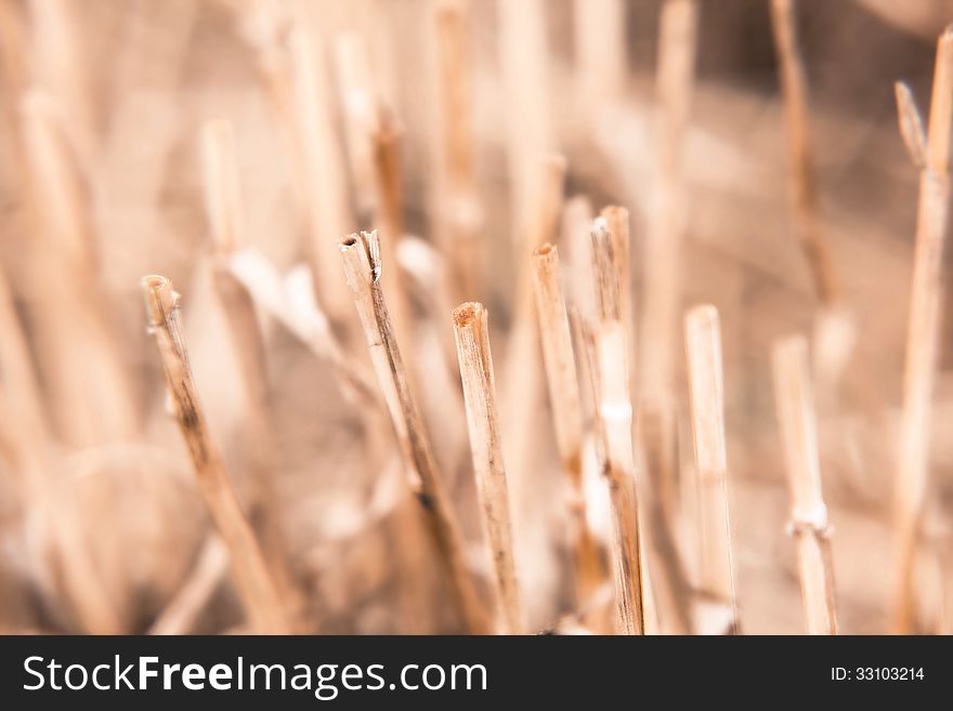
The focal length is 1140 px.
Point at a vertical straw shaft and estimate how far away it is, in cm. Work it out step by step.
Location: (617, 435)
Edge pixels: (601, 221), (634, 633)
Size in the image = sqrt((634 - 601)^2 + (633 - 221)^2) = 413 px
True size: about 5.8 cm
Distance from the camera = focal length * true size / size in the image = 1140 * 5.8 / 413 = 16.0 cm
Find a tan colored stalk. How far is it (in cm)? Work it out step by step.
Location: (245, 338)
Edge pixels: (212, 123), (287, 601)
Size in the image = sqrt((287 - 212)^2 + (601 - 123)^2) = 484 px
True size: about 8.4 cm
Distance from the camera = focal length * true size / size in the image = 1140 * 8.4 / 484 = 19.8 cm
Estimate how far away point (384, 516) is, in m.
0.231
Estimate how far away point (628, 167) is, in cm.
24.3
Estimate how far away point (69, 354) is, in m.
0.237
